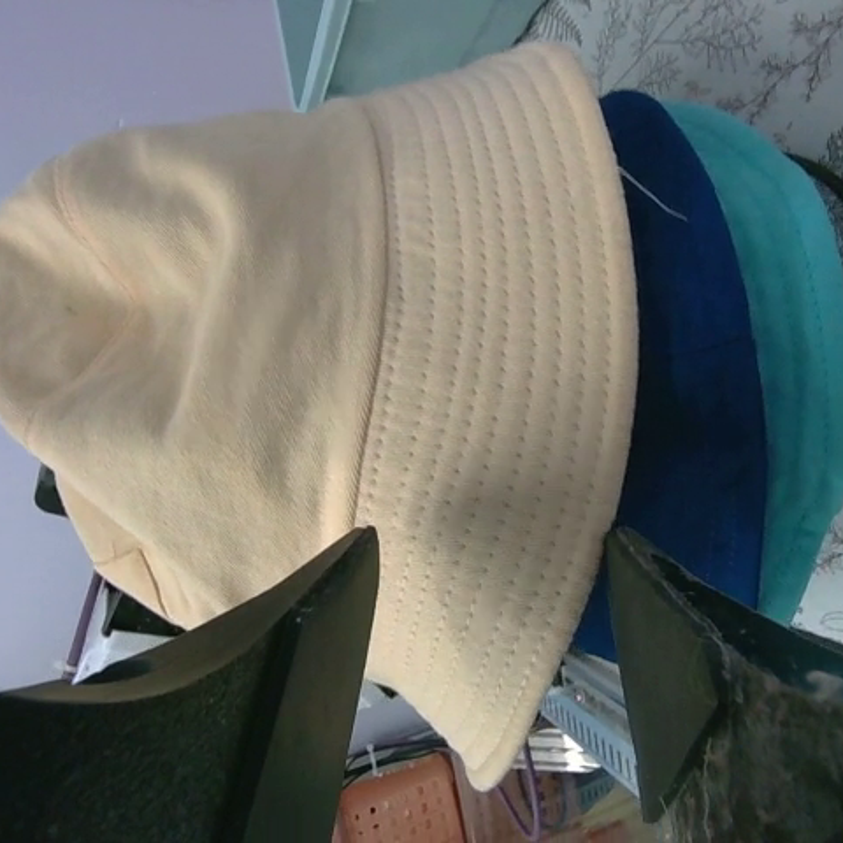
**How far in front of the end effector tip, along its axis, is the blue hat near (694, 487)? (in centimeters)**
1.5 centimeters

**How far in front of the end effector tip, along its axis, is the teal hat near (777, 215)?
[A] 28.7 centimeters
[B] 6.6 centimeters
[C] 13.7 centimeters**
B

**How far in front of the end effector tip, along its axis, is the tan hat near (269, 332)?
[A] 1.5 centimeters
[B] 0.8 centimeters
[C] 2.7 centimeters
[D] 4.7 centimeters**
D

**Q: lateral offset of the tan hat near (269, 332) from the end effector's fingertips.
[A] right: 5.6 centimeters
[B] left: 5.6 centimeters**
B

**For this frame, decide whether the end effector is aligned with the teal hat near (777, 215) to within 3 centimeters.
[A] Yes
[B] No**
B

